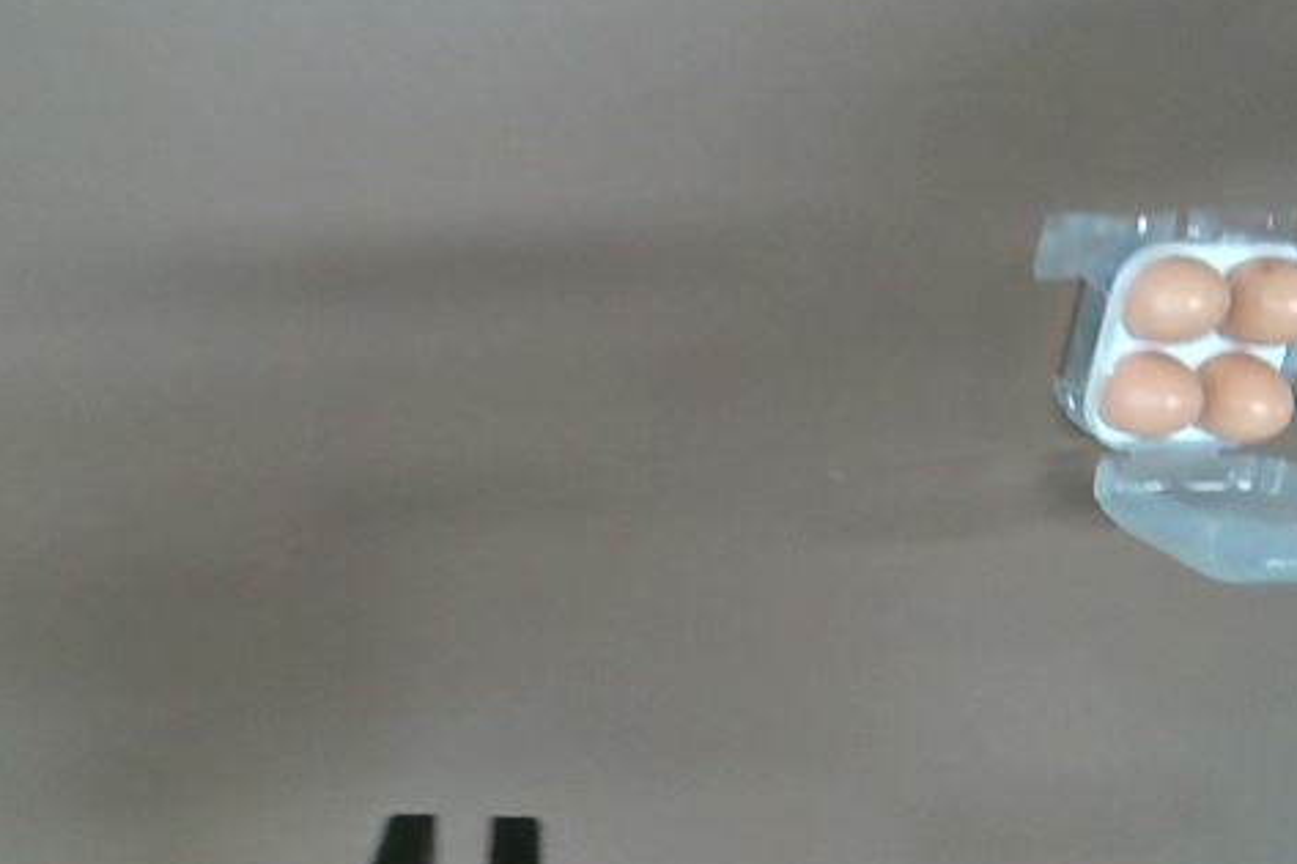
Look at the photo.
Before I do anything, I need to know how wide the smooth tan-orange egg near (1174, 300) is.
4.5 centimeters

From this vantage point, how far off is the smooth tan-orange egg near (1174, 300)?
47.8 centimeters

